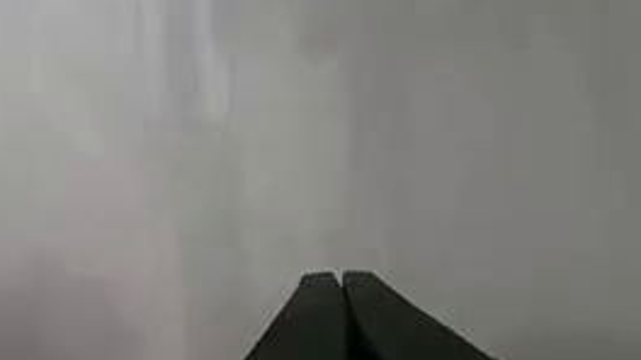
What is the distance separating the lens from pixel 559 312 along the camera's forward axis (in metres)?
0.269

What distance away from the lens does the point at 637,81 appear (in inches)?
9.51

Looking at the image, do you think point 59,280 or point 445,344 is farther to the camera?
point 59,280

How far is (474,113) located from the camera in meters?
0.246

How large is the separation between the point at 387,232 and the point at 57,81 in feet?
0.383

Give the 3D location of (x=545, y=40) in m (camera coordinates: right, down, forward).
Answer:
(0.066, -0.041, 0.238)

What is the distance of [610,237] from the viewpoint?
0.259m

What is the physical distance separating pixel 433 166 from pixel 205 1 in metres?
0.087

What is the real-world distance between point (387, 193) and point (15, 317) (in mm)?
139

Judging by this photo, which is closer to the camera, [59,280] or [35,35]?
[35,35]

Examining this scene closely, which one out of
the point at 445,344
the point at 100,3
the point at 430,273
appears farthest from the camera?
the point at 430,273

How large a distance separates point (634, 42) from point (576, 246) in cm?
6.7

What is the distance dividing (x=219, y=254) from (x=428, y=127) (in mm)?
81

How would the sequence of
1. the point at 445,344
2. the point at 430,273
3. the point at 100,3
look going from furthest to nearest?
the point at 430,273 → the point at 100,3 → the point at 445,344

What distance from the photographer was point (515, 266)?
263 mm

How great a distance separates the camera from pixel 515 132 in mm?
248

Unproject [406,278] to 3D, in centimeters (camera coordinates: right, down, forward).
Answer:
(2.8, 3.3, 26.5)

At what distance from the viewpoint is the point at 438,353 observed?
81mm

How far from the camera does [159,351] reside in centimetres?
27.8

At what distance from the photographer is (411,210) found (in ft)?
0.843

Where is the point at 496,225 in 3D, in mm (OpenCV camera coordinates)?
(56, 14, 258)

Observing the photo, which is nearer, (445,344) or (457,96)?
(445,344)

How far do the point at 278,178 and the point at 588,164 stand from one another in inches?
3.82
